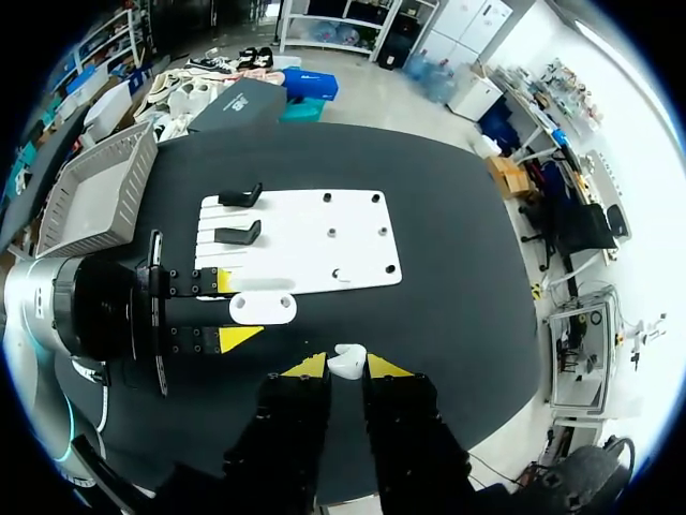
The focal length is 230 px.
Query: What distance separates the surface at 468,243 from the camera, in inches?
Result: 15.8 in
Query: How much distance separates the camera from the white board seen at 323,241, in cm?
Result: 31.9 cm
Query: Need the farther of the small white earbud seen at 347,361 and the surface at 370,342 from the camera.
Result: the surface at 370,342
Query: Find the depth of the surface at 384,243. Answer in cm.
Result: 34.2 cm
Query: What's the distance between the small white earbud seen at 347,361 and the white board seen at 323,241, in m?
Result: 0.218 m
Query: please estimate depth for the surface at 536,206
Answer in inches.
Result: 72.2 in
